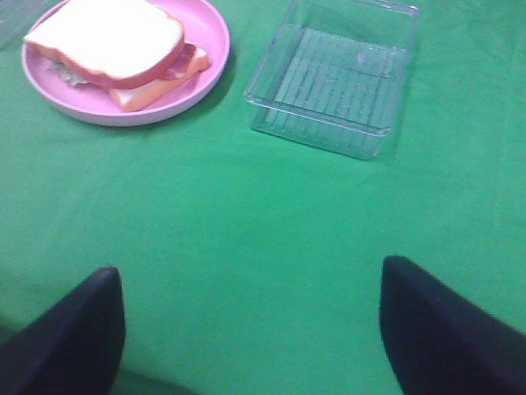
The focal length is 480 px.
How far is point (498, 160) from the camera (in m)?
0.45
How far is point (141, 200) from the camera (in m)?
0.41
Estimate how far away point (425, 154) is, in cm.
45.3
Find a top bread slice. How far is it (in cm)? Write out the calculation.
Pixel: (108, 35)
Edges: (58, 9), (168, 68)
Size in pixels = √((168 - 58)² + (68 - 9)²) = 125 px
Real size ≈ 13.0 cm
Depth = focal length · real size / size in pixels = 480 · 13.0 / 125 = 49.9 cm
